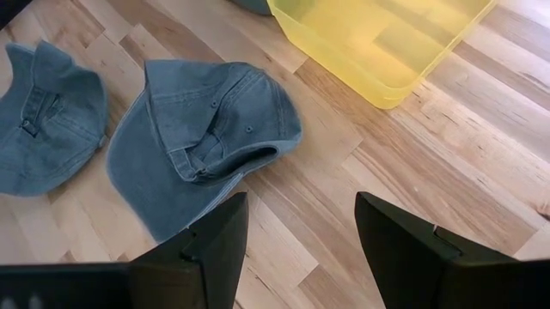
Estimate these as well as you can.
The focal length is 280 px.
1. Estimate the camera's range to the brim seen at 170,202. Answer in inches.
Roughly 12.7 inches.
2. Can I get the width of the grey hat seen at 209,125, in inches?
Roughly 8.9 inches.
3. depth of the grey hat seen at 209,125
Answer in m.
Roughly 0.335 meters.
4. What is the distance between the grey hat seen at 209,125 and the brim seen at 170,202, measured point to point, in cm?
Roughly 10.1 centimeters.
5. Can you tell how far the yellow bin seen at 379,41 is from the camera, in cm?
Roughly 33.0 centimeters.
